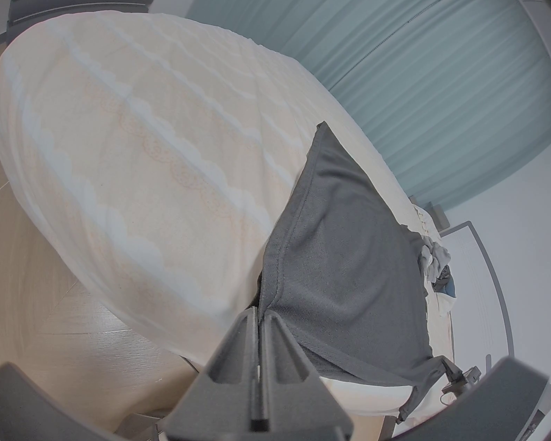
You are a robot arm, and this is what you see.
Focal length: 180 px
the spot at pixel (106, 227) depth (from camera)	8.0 cm.
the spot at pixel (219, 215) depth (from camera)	12.4 cm.
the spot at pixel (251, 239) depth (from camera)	13.3 cm.
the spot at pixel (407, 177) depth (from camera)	151.5 cm.
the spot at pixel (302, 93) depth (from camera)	46.7 cm.
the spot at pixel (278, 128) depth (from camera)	24.2 cm.
